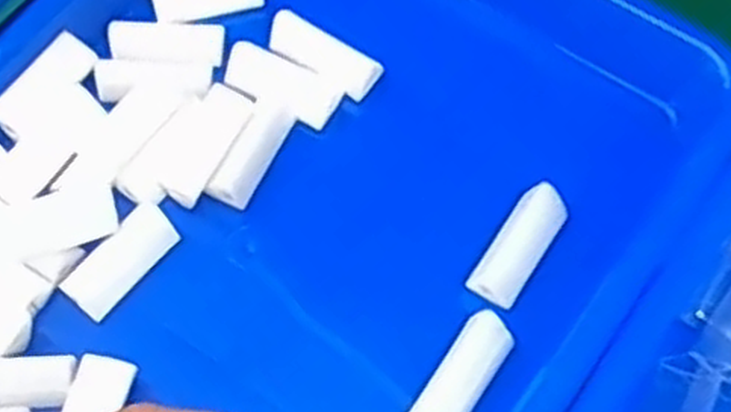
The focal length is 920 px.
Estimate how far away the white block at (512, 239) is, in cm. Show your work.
Edges: (555, 187), (484, 300)
Actual size ≈ 4.9 cm
Size in the image = sqrt((555 - 484)^2 + (300 - 187)^2) = 133 px
Depth = focal length * actual size / size in the image = 920 * 4.9 / 133 = 33.9 cm
